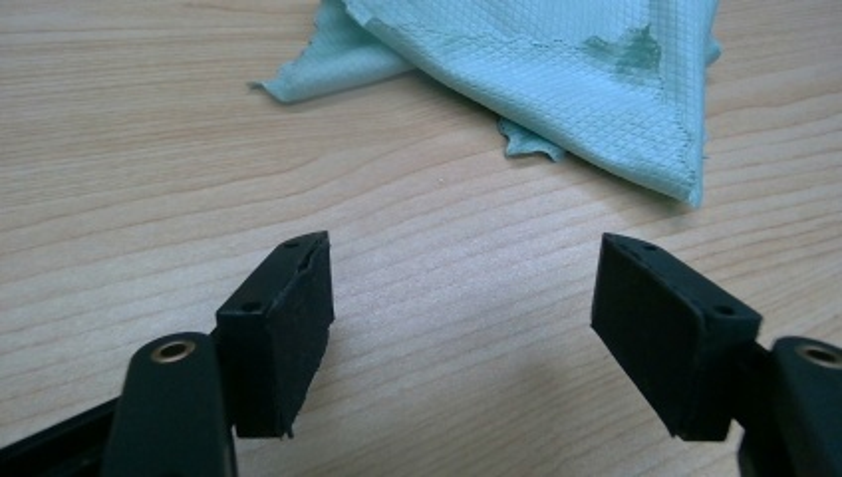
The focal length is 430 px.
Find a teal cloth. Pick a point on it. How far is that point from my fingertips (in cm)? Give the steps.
Where the fingertips would meet: pixel (457, 267), depth ≈ 11.4 cm
Teal cloth: pixel (582, 66), depth ≈ 16.9 cm
Ahead = object depth - fingertip depth = 16.9 - 11.4 = 5.5 cm
Right of the fingertips ≈ 5.4 cm
Down from the fingertips ≈ -7.5 cm
Distance = sqrt(ahead^2 + right^2 + down^2) = sqrt(5.5^2 + 5.4^2 + (-7.5)^2) = 10.8 cm
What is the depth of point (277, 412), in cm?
6.8
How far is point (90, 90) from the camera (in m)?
0.147
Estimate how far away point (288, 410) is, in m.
0.071
